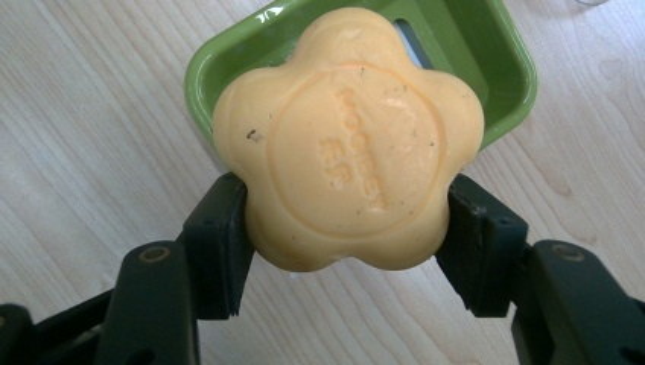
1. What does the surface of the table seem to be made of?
It seems to be made of wood or a wood-look laminate with a pale grain.
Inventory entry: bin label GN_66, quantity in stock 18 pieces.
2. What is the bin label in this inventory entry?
The bin label is GN_66.
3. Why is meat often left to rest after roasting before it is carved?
Resting lets the juices settle back into the meat so that less runs out when it is cut.
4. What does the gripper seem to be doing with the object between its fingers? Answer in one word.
Grasping
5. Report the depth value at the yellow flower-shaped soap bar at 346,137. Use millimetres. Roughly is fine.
approximately 66 mm
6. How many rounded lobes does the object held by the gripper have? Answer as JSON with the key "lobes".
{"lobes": 5}
